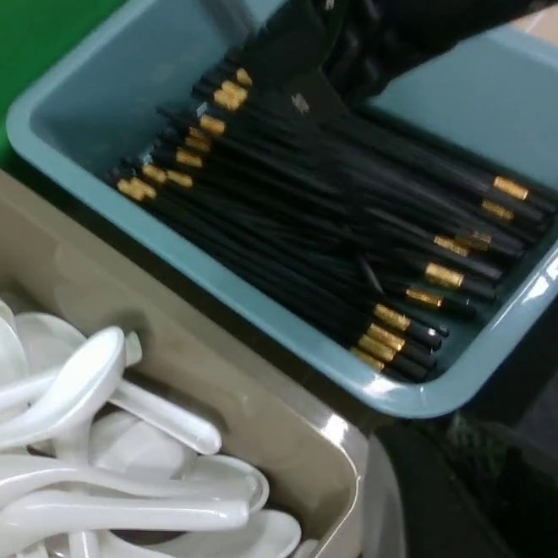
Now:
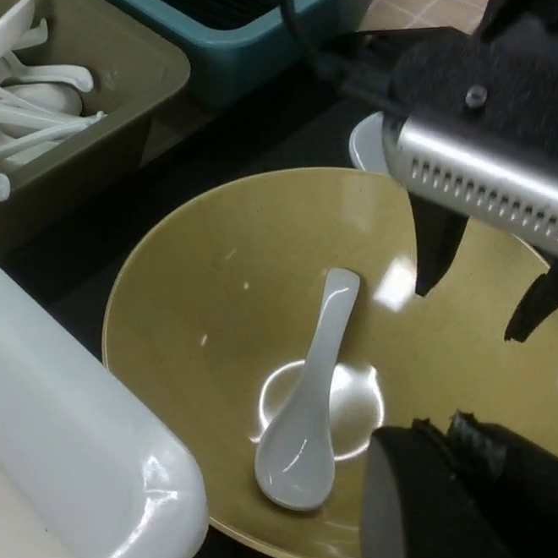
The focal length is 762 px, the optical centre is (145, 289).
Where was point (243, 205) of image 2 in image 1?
out of view
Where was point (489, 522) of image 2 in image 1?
on the gripper
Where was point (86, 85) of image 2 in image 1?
[211, 445]
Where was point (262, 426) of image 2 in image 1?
out of view
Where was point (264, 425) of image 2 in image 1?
out of view
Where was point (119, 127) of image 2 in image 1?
out of view
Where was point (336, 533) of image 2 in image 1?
out of view
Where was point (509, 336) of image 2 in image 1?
out of view
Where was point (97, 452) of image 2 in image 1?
out of view
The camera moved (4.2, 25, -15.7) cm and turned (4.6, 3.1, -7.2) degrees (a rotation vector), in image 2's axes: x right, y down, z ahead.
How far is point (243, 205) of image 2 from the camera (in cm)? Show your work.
Match in image 1: out of view, so can't triangulate
Estimated depth ~ 41.5 cm
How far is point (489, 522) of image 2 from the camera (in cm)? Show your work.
Match in image 1: it moves with the camera, so can't triangulate
Estimated depth ~ 9.1 cm
